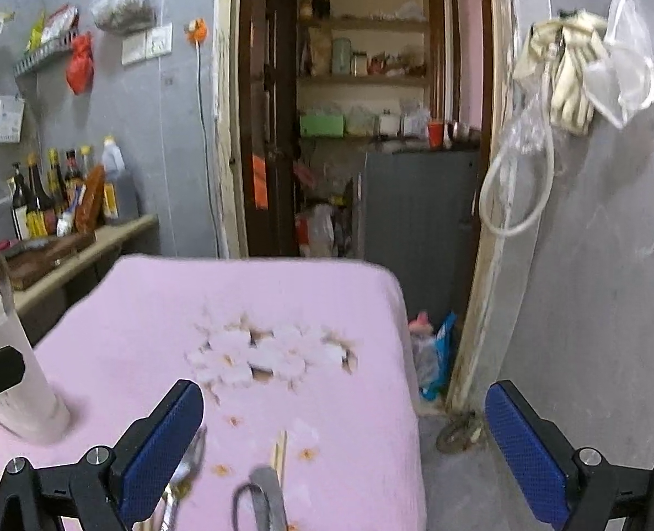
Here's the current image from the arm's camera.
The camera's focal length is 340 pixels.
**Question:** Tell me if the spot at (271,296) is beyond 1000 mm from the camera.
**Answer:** no

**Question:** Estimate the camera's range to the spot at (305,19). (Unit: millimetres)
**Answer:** approx. 1642 mm

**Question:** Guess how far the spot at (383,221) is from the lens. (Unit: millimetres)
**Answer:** approx. 1221 mm

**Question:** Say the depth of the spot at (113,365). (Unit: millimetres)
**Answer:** approx. 318 mm

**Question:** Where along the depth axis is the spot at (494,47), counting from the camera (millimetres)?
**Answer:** approx. 661 mm

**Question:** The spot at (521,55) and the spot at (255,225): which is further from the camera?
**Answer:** the spot at (255,225)

